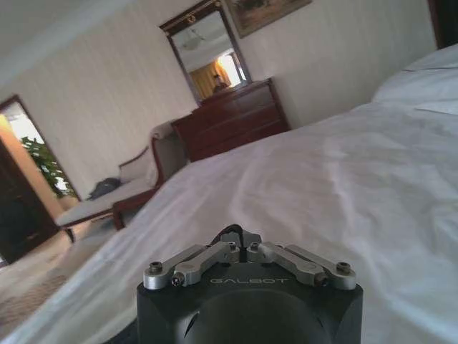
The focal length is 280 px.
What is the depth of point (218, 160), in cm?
133.5
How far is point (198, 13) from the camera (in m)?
2.90
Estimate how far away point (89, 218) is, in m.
3.27
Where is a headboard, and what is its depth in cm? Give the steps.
Location: (245, 115)
Opposite edges: (179, 136), (279, 103)
Size in pixels = √((279 − 179)² + (136 − 103)²) = 105 px
Physical size ≈ 108.4 cm
Depth = focal length × physical size ÷ size in pixels = 280 × 108.4 ÷ 105 = 289.1 cm
